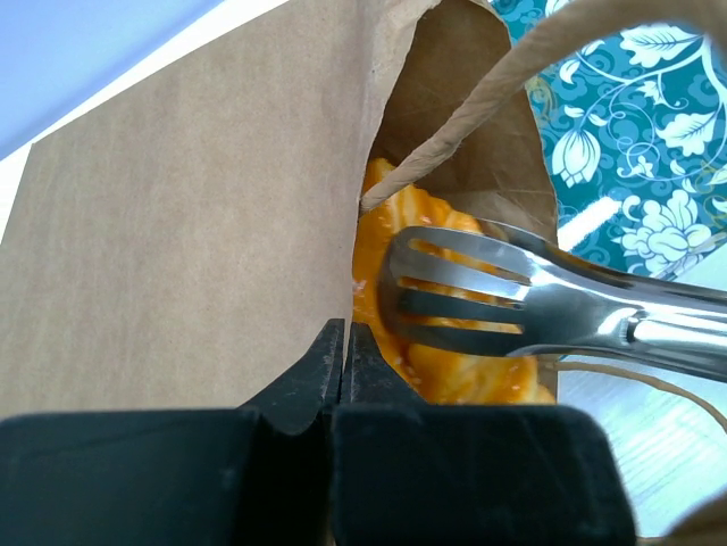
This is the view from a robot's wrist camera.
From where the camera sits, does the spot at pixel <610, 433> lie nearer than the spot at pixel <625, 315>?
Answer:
No.
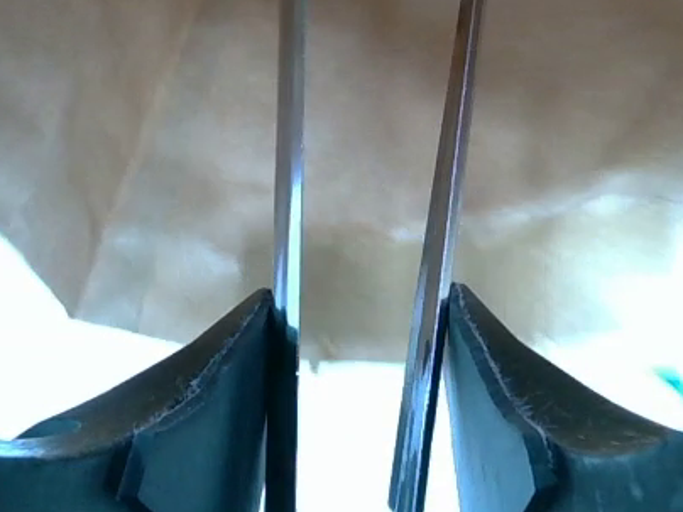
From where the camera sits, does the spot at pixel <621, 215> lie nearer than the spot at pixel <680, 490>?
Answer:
No.
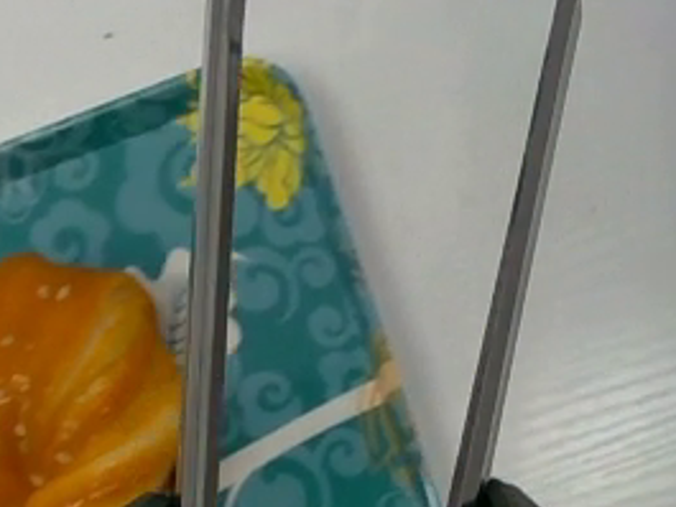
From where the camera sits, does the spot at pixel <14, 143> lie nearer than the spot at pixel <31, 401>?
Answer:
No.
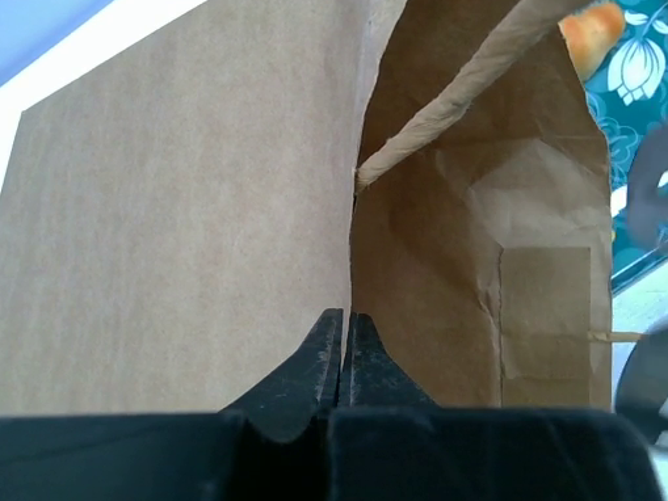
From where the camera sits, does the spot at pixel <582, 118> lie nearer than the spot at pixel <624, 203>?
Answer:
Yes.
